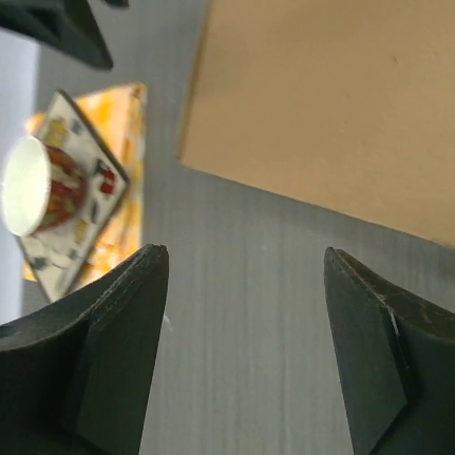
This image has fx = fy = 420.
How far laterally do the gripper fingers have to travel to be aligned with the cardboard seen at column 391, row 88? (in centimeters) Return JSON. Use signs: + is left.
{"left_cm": -8.5}

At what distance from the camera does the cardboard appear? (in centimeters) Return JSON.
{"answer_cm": 24.2}

